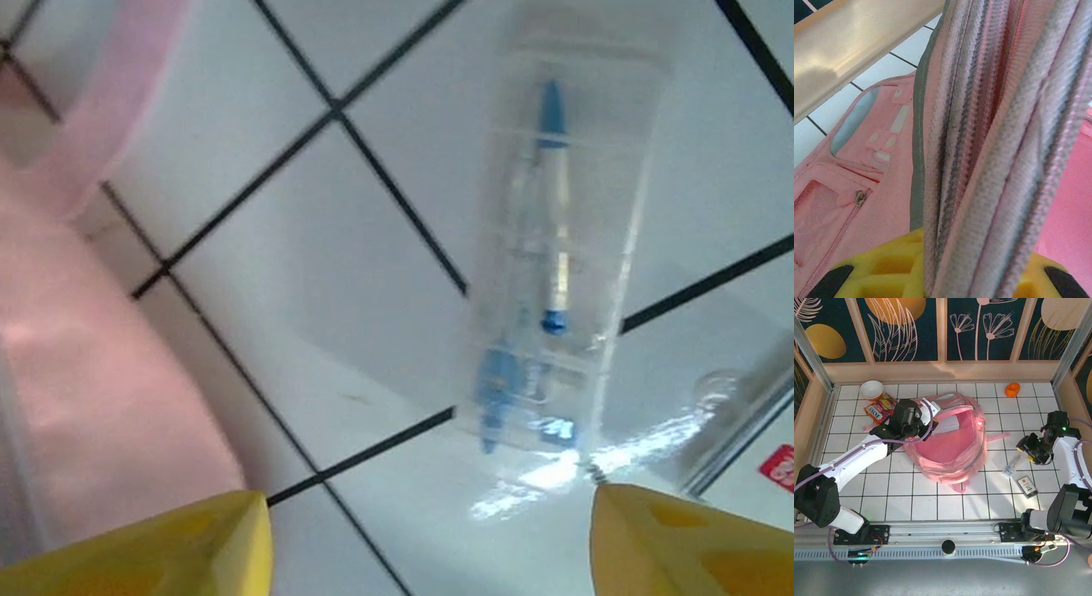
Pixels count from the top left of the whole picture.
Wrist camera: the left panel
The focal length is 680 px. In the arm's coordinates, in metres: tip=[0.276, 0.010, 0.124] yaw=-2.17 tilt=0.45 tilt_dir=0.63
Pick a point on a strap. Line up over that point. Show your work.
Strap: at (148, 24)
Spot straight below the gripper: (586, 281)
Gap right in the picture ≈ -0.144 m
Gap up in the picture ≈ 0.073 m
Picture right, in the arm's axes = (cos(yaw), sin(yaw)) = (cos(-2.17), sin(-2.17)) = (-0.564, -0.826)
Picture up, in the arm's axes = (-sin(yaw), cos(yaw)) = (0.826, -0.564)
Move = gap right × picture right + gap up × picture up = -0.144 × (-0.564, -0.826) + 0.073 × (0.826, -0.564) = (0.142, 0.078) m
New position = tip + move = (0.276, 0.010) + (0.142, 0.078) = (0.418, 0.088) m
Distance to move = √(0.142² + 0.078²) = 0.162 m
Lined up to begin with (within 0.02 m)? 0.162 ≥ 0.02, so no
